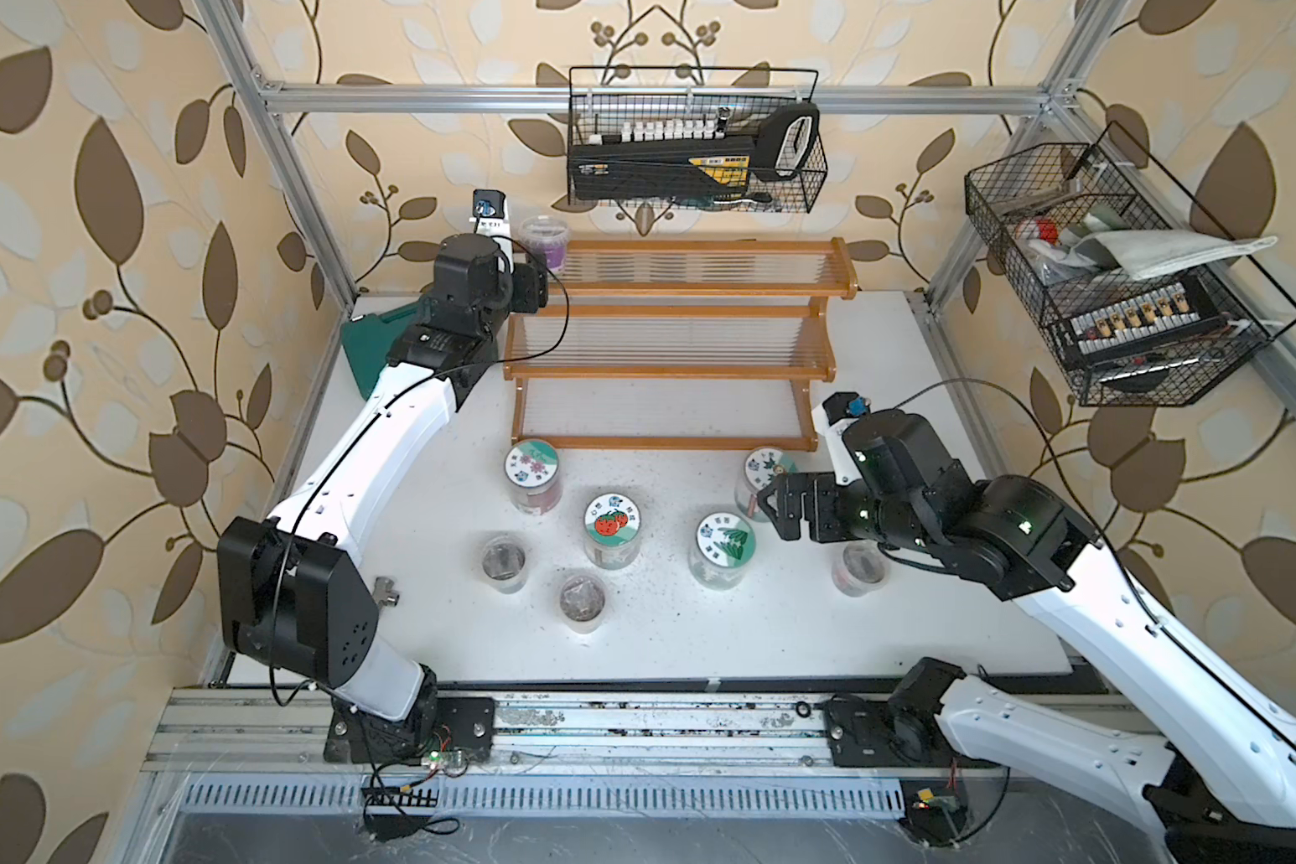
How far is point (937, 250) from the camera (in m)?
1.175
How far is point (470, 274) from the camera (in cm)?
59.0
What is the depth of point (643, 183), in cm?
86.8
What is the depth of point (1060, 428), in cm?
94.4
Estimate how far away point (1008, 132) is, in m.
0.992
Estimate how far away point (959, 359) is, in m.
1.190
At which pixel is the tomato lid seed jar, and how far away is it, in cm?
(611, 521), 84.1 cm
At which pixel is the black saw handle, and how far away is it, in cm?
(778, 120), 84.1 cm
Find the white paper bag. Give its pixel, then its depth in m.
(1143, 253), 0.649 m
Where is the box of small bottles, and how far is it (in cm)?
(1168, 315), 66.6 cm
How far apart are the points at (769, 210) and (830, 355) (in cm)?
23.3
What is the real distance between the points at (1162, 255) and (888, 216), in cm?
51.3
